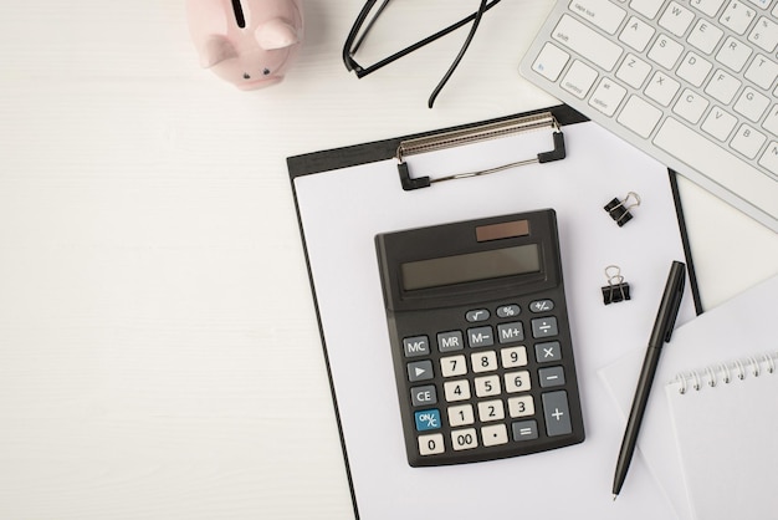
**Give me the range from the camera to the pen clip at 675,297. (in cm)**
Approximately 70.1 centimetres.

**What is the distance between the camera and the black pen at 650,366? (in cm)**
Somewhere near 70.4 centimetres.

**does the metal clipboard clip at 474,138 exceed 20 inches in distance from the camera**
Yes

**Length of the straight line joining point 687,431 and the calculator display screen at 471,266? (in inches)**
Estimated: 6.2 inches.

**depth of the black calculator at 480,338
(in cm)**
69.5 centimetres from the camera.

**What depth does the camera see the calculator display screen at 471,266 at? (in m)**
0.696 metres.

